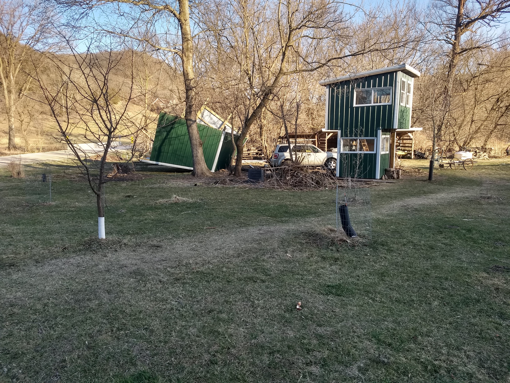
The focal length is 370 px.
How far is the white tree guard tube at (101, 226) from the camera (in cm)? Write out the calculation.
Endpoints: (101, 216), (102, 239)
True size ≈ 37.3 cm
Size in the image = √((102 − 101)² + (239 − 216)²) = 23 px
Distance = focal length × true size / size in the image = 370 × 37.3 / 23 = 600.0 cm
